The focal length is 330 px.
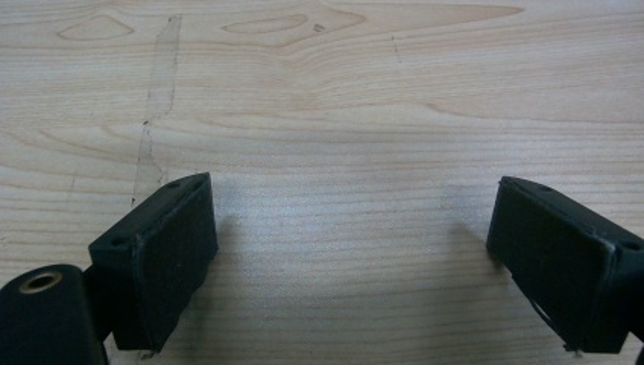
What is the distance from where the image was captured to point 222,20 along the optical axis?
0.552ft

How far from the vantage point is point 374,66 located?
15.6 centimetres

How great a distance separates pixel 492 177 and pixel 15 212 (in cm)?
19.4

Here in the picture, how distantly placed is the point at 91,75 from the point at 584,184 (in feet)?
0.73

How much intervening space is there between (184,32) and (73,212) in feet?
0.32

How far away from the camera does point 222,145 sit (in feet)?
0.46

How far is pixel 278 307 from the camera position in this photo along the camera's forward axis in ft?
0.39

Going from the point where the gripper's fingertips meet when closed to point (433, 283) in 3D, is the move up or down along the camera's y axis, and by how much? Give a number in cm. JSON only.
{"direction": "down", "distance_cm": 3.0}

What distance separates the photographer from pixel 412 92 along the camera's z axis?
0.15m

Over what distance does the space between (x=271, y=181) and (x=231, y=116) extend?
0.119 ft

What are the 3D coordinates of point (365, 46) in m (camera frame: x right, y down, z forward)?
(0.021, -0.067, 0.161)

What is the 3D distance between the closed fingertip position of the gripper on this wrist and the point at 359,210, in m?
0.02

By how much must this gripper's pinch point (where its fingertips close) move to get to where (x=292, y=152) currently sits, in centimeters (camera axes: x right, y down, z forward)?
(-2.2, -2.0, 2.6)

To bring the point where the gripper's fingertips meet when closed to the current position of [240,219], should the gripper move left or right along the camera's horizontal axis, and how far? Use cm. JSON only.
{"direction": "left", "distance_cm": 4.2}

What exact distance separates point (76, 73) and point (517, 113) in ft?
0.67

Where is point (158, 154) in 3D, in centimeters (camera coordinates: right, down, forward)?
(-6.9, -1.2, 13.9)

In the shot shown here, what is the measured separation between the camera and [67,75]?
0.511 ft

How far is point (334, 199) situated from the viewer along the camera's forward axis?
13.2 centimetres

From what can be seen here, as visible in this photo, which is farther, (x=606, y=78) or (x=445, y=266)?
(x=606, y=78)

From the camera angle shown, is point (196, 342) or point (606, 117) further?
point (606, 117)

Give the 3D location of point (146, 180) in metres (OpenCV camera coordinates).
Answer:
(-0.072, -0.001, 0.135)

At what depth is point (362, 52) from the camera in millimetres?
159

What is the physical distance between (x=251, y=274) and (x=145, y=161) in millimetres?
67

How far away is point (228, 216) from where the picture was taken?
5.14 inches

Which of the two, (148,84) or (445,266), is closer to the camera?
(445,266)
